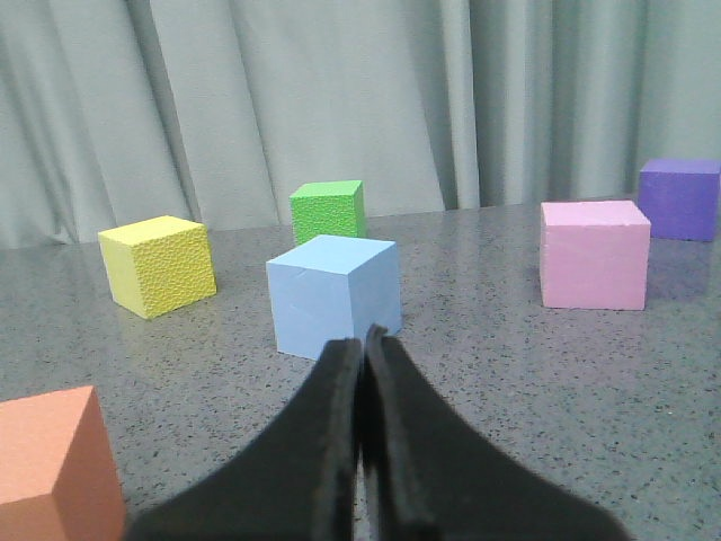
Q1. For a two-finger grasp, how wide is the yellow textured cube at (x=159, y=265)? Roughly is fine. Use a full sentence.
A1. Side to side, the width of the yellow textured cube at (x=159, y=265) is about 9 cm.

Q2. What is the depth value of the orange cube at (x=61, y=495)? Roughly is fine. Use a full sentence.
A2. The camera sees the orange cube at (x=61, y=495) at a depth of 16 cm.

